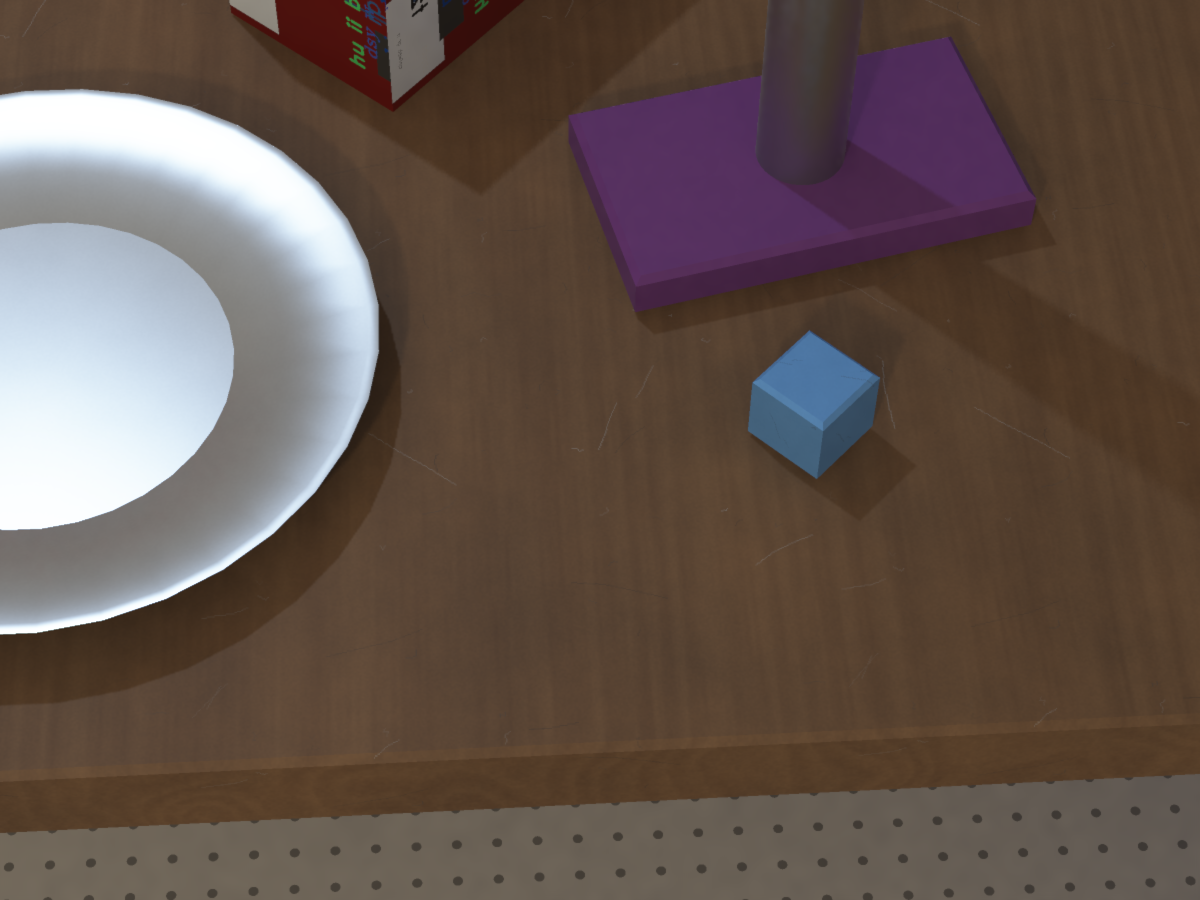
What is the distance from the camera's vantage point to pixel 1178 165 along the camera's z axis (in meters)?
0.77

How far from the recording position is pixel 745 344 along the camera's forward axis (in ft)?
2.39

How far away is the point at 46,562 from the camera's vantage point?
2.200ft

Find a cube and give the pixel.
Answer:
(813, 404)

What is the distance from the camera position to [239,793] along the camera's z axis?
65.9 centimetres

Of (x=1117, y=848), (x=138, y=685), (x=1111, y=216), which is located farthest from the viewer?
(x=1117, y=848)

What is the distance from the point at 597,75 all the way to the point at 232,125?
0.371 feet

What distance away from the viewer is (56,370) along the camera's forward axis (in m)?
0.72

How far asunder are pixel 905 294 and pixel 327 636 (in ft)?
0.64

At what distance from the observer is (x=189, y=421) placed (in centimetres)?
70.6

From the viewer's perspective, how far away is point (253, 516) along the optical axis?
0.67 meters

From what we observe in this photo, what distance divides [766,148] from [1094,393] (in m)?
0.12

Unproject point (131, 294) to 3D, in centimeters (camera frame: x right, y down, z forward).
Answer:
(-13.1, -4.3, 73.2)

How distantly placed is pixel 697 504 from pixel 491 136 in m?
0.14

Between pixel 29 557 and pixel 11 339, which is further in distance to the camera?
pixel 11 339

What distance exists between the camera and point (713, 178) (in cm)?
74.6

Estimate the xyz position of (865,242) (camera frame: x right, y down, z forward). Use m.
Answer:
(0.075, -0.058, 0.738)
